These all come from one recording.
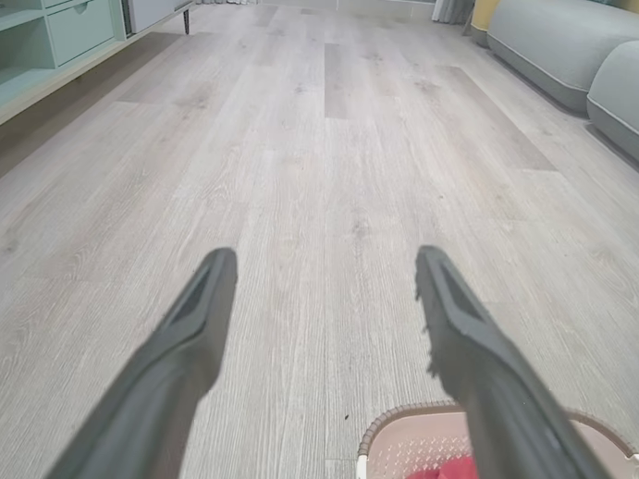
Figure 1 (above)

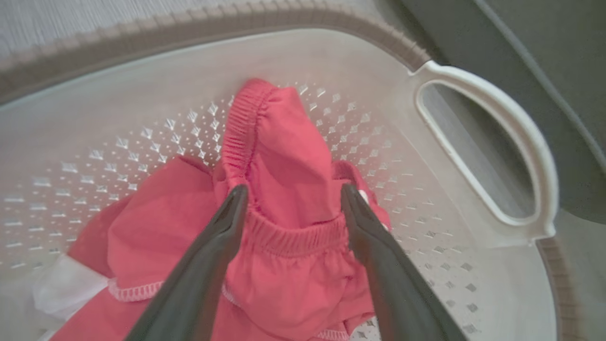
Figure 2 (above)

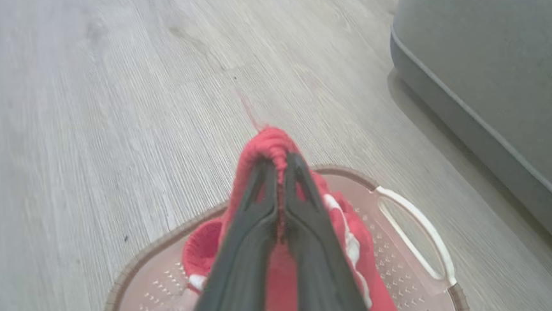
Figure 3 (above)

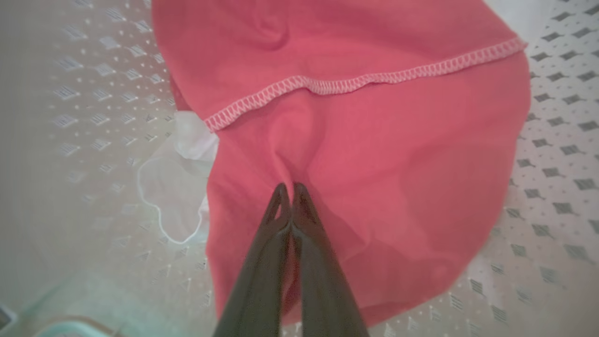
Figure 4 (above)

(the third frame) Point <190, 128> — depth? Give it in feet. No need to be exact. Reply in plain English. The range from the camera to point <190, 128> is 2 ft.
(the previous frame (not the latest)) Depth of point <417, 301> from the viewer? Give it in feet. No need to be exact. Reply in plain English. Point <417, 301> is at a depth of 1 ft.
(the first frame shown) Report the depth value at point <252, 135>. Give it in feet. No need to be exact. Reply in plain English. From where the picture was taken, point <252, 135> is about 5 ft away.
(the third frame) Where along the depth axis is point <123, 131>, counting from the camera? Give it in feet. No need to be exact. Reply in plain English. The camera sees point <123, 131> at a depth of 2 ft.
